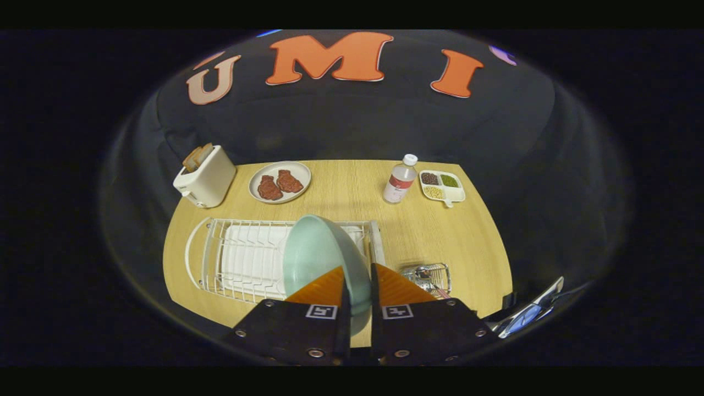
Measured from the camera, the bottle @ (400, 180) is 16.2 inches away.
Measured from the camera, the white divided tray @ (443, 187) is 21.2 inches away.
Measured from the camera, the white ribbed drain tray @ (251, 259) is 15.0 inches away.
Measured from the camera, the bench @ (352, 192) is 20.8 inches away.
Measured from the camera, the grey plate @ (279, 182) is 20.4 inches away.
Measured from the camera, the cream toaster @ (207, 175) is 15.2 inches away.
